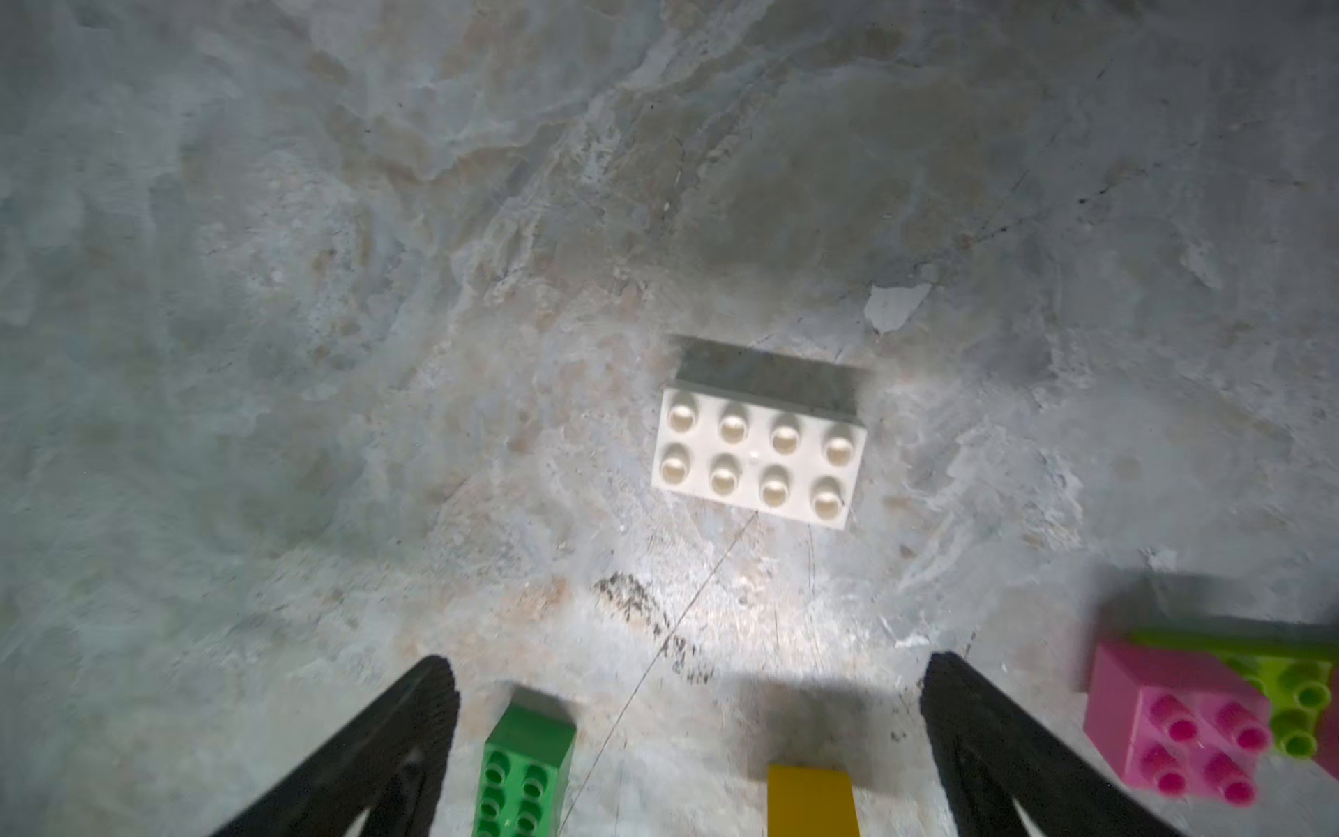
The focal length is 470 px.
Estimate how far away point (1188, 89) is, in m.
0.127
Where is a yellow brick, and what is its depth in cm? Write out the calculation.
Pixel: (811, 803)
Edges: (768, 801), (853, 801)
Size in pixels = 853 - 768 = 85 px
True size: about 3.1 cm
Distance = focal length * true size / size in pixels = 470 * 3.1 / 85 = 17.1 cm
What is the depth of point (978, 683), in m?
0.082
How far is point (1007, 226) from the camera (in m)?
0.139
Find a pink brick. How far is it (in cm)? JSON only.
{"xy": [1178, 719], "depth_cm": 13.2}
